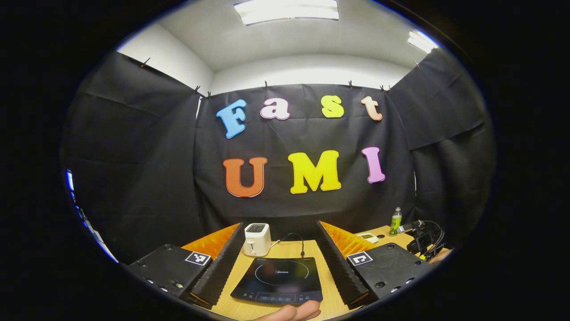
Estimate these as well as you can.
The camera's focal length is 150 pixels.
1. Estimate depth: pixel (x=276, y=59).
1512 mm
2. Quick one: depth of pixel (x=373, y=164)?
883 mm
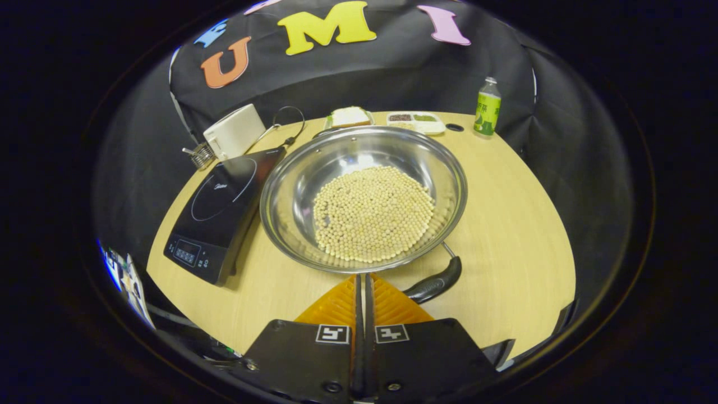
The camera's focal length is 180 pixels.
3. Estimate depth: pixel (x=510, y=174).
281 mm
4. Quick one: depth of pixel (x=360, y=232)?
234 mm
